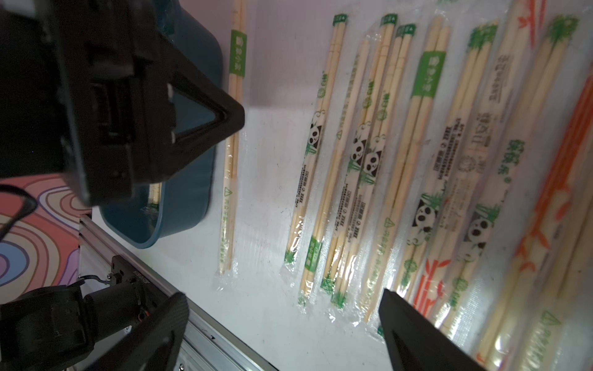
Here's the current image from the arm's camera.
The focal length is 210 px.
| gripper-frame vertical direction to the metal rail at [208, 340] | down |
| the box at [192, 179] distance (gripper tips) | 17.2 cm |
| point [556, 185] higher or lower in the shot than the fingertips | higher |
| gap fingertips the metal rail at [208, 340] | 23.4 cm |
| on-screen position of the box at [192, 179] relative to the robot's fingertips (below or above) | above |
